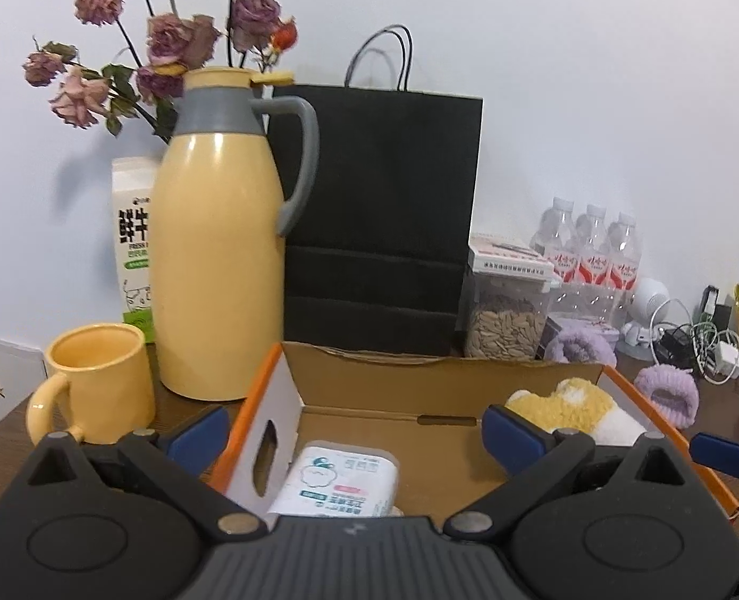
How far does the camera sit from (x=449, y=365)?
34.1 centimetres

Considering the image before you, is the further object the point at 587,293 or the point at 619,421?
the point at 587,293

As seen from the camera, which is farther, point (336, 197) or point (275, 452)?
point (336, 197)

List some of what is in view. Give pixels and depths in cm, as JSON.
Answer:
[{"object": "yellow mug", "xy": [95, 386], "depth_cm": 24.6}, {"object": "black paper bag", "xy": [377, 216], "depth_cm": 45.2}, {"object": "white wipes pack", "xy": [339, 484], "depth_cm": 20.0}, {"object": "cardboard box", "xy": [444, 381], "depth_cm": 34.6}]

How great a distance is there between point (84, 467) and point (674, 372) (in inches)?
20.14

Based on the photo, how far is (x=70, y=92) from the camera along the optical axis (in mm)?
281

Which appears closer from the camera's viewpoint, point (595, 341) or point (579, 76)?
point (595, 341)

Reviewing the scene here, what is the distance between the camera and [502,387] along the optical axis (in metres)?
0.35

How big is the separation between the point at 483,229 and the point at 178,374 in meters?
0.45

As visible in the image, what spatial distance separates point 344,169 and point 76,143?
1.647 ft

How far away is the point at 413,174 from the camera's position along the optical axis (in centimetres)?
43.4

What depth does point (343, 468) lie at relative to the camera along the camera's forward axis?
21.0 centimetres

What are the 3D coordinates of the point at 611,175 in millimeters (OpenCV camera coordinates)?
(386, -199, 525)

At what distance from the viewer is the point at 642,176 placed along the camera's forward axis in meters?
0.52

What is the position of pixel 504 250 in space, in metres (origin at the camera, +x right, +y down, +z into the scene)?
(0.160, -0.059, 0.449)

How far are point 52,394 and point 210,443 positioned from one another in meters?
0.20

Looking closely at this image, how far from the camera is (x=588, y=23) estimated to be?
447 mm

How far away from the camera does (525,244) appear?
1.670ft
